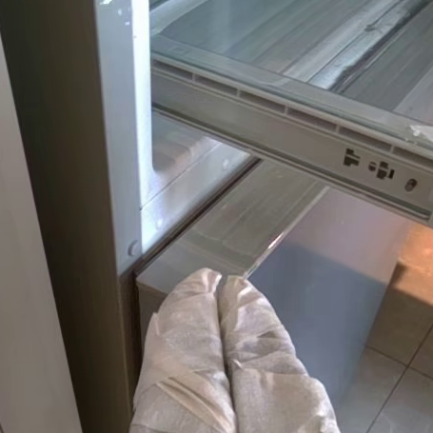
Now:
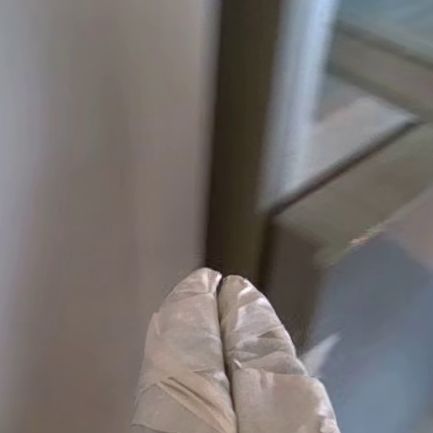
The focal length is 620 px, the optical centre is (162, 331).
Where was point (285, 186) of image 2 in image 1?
[141, 241]
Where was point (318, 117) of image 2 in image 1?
[159, 164]
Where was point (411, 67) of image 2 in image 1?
[249, 103]
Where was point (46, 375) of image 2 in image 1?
out of view
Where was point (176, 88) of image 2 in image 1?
out of view
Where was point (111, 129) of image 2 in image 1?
out of view
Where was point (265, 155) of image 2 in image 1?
[105, 220]
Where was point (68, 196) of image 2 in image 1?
out of view
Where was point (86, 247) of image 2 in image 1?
out of view
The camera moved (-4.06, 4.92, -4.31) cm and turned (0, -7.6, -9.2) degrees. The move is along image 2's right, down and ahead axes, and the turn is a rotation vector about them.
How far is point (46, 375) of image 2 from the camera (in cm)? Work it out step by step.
Same point in image 1: out of view, so can't triangulate
Estimated depth: about 39.1 cm
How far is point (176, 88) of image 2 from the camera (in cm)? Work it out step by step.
Same point in image 1: out of view, so can't triangulate
Estimated depth: about 33.3 cm
